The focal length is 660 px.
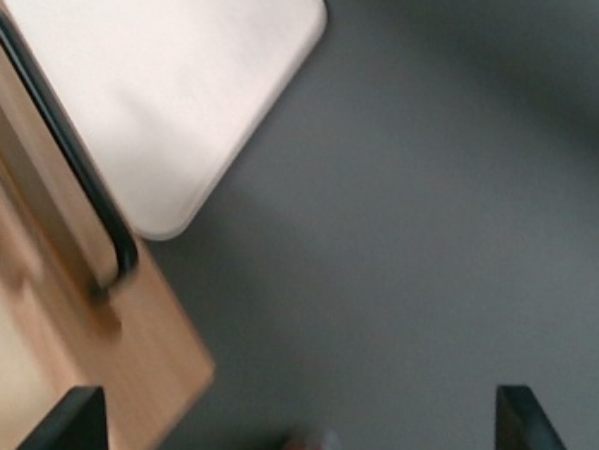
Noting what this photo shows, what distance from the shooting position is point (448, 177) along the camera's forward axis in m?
0.565

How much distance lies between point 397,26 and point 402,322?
25.7 centimetres

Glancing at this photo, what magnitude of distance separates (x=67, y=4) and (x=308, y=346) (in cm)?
37.3

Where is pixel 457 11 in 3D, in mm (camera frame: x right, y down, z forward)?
(135, -183, 546)

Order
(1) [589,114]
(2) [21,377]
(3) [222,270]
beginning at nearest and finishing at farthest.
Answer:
(2) [21,377] → (1) [589,114] → (3) [222,270]

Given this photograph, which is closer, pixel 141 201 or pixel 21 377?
pixel 21 377

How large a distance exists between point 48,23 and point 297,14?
0.738ft

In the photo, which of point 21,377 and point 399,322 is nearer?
point 21,377

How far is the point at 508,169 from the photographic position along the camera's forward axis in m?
0.556

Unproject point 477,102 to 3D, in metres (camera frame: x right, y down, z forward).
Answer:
(0.154, -0.106, 0.555)

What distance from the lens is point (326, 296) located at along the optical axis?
23.32 inches

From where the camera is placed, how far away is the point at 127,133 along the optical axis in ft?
1.955

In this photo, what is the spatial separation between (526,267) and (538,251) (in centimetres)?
1.7

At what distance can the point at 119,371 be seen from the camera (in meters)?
0.281

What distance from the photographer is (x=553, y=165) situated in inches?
21.66

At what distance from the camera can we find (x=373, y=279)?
1.913 ft

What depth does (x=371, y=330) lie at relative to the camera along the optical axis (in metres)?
0.589

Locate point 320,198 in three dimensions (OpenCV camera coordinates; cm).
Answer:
(1.9, -2.4, 58.1)

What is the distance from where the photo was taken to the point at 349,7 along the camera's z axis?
558 mm

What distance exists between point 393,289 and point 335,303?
0.174ft

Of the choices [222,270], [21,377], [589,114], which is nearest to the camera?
[21,377]

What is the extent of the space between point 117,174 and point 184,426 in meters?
0.237
